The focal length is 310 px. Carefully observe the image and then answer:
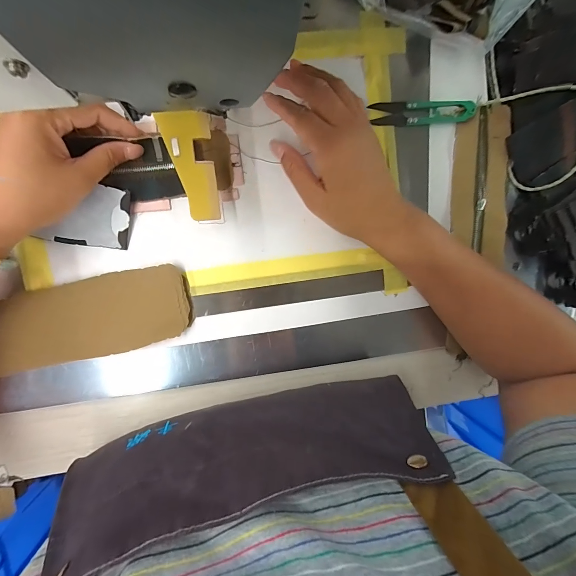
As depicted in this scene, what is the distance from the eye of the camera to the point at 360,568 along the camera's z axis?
15.7cm

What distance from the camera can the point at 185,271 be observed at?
29.1cm

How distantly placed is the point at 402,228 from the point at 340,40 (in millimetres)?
193

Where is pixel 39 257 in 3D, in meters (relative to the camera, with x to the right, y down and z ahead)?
(-0.224, -0.027, 0.276)

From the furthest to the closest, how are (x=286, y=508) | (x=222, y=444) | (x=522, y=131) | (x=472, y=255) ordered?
1. (x=522, y=131)
2. (x=472, y=255)
3. (x=222, y=444)
4. (x=286, y=508)

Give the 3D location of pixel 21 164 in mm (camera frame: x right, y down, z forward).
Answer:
(-182, -84, 208)

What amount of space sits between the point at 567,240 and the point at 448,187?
126 millimetres

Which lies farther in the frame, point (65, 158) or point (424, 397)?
point (424, 397)

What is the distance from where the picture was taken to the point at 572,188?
31.3 cm

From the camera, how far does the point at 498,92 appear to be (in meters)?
0.310

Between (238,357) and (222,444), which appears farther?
(238,357)

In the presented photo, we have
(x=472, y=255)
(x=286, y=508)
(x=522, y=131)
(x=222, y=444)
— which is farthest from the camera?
(x=522, y=131)

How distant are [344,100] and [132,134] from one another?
18.0cm

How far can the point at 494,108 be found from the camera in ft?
1.012

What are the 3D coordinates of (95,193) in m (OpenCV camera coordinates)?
(-0.168, -0.083, 0.268)

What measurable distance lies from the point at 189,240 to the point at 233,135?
0.351 ft

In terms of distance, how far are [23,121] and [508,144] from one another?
41.7 cm

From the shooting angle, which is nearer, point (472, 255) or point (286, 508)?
point (286, 508)

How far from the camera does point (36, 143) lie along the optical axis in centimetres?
21.0

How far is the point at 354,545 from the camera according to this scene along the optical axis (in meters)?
0.171

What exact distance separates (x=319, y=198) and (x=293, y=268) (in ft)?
0.247

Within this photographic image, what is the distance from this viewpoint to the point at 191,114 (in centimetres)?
25.4

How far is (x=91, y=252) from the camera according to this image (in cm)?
28.0
